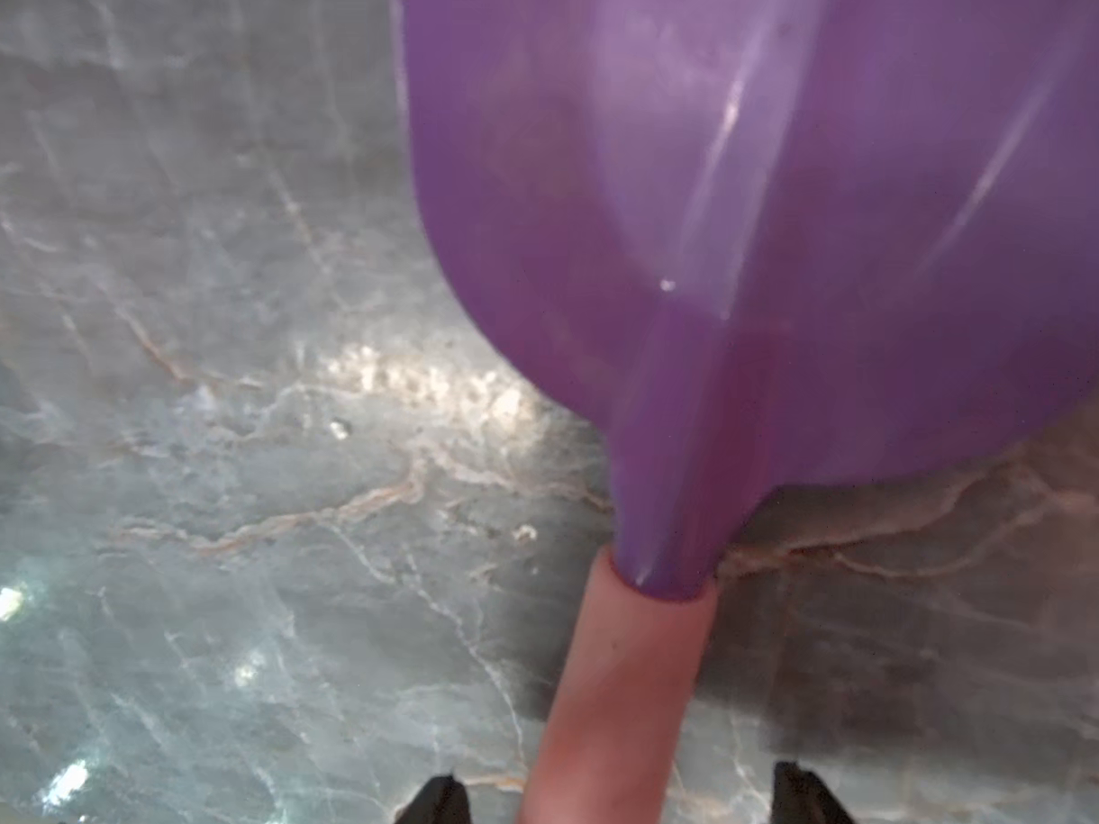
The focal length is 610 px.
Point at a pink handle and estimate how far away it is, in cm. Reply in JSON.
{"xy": [622, 686], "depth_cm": 8.0}
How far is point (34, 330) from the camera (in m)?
0.091
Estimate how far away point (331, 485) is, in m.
0.095
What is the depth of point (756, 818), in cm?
11.3
